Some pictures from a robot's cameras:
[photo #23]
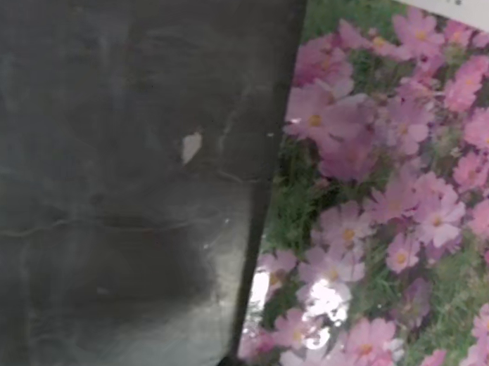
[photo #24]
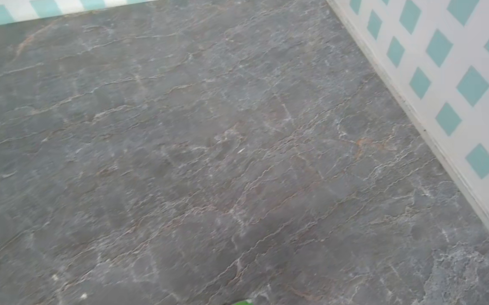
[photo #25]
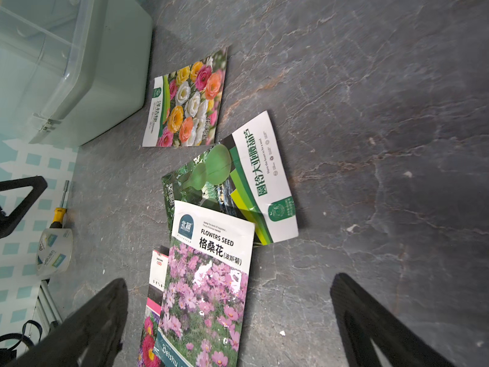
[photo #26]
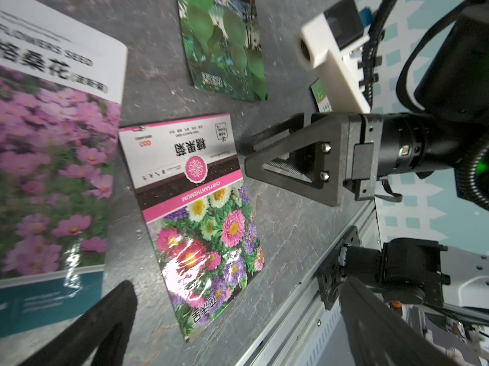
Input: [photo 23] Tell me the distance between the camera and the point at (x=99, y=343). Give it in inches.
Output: The scene depth at the point at (x=99, y=343) is 4.6 inches.
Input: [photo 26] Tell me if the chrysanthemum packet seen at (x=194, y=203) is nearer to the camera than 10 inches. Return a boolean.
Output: true
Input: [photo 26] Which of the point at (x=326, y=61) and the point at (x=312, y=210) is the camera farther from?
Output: Of the two, the point at (x=326, y=61) and the point at (x=312, y=210), the farther is the point at (x=312, y=210).
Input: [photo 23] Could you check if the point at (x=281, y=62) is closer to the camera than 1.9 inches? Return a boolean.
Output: false
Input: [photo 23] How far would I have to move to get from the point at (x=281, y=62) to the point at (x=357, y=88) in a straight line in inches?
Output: distance from the point at (x=281, y=62) to the point at (x=357, y=88) is roughly 0.7 inches
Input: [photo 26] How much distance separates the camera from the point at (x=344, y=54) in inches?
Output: Relative to the camera, the point at (x=344, y=54) sits at a depth of 6.2 inches.
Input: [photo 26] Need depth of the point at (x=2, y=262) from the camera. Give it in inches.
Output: The point at (x=2, y=262) sits 4.0 inches from the camera.
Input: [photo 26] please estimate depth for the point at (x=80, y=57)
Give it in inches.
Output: The point at (x=80, y=57) is at a depth of 5.1 inches.
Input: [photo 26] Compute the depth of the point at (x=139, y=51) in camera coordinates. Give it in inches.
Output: In camera coordinates, the point at (x=139, y=51) has a depth of 6.2 inches.
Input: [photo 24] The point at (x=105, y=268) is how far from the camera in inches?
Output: The camera is separated from the point at (x=105, y=268) by 9.8 inches.
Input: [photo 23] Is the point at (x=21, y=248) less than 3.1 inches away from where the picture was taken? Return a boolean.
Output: false
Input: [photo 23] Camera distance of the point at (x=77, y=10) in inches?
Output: The depth of the point at (x=77, y=10) is 3.7 inches.
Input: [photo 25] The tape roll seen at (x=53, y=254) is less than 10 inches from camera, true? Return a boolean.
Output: false
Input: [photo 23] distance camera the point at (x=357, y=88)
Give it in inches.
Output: The camera is separated from the point at (x=357, y=88) by 4.2 inches.
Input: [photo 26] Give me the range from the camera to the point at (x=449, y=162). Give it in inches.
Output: The point at (x=449, y=162) sits 7.4 inches from the camera.
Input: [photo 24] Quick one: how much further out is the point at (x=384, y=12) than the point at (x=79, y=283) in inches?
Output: Depth-wise, the point at (x=384, y=12) exceeds the point at (x=79, y=283) by 6.0 inches.
